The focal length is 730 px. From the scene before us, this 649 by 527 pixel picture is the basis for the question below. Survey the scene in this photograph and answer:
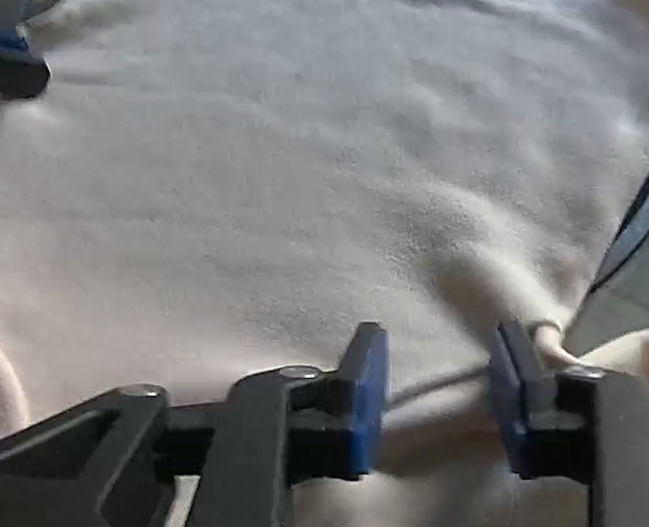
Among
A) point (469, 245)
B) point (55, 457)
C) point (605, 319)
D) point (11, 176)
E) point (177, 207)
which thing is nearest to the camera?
point (55, 457)

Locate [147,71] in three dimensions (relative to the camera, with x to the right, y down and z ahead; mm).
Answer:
(-77, -79, 294)

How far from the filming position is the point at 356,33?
0.937 ft

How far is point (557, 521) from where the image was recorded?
0.137m

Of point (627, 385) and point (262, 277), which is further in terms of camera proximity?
point (262, 277)

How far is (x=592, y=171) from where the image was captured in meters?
0.214

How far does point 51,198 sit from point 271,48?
0.357ft

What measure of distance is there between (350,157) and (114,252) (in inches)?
3.35

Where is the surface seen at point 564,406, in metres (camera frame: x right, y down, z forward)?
(0.033, 0.021, 0.096)

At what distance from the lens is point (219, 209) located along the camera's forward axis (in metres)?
0.236

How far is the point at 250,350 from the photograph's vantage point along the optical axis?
0.197m

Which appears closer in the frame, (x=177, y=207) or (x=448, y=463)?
(x=448, y=463)

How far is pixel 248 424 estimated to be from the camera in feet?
0.281

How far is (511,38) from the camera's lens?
0.875 feet

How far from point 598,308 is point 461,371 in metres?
0.045

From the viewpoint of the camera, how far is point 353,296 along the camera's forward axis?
8.03 inches

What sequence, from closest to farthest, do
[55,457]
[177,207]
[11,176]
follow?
[55,457] < [177,207] < [11,176]

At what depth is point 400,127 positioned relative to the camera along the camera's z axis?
0.246 m

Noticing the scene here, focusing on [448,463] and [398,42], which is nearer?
[448,463]

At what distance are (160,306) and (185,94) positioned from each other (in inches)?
4.05

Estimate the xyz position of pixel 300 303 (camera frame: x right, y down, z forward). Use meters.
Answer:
(-0.007, 0.011, 0.206)

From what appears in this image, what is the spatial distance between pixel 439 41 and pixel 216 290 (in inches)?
5.35

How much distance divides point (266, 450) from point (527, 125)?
0.609ft
